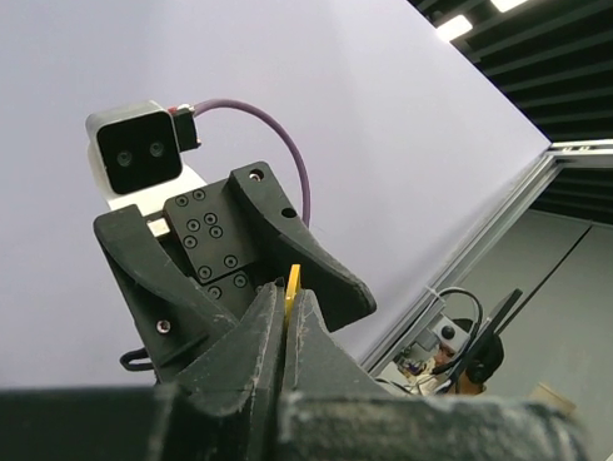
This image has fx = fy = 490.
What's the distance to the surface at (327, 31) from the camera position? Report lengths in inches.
About 30.8 inches.
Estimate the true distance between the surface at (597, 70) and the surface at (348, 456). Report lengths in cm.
About 308.0 centimeters.
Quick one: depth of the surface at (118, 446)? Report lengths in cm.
About 3.2 centimeters.
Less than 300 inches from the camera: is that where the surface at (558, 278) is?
Yes.
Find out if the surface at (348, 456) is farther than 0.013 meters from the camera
Yes.
